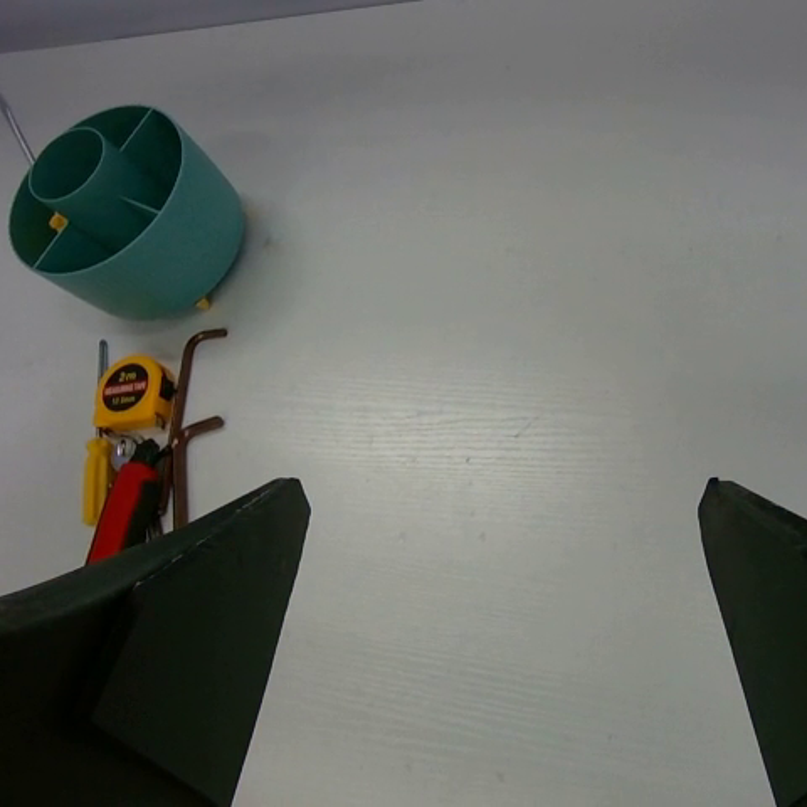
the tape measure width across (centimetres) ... 5.9
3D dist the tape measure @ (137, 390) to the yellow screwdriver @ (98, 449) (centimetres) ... 5.2
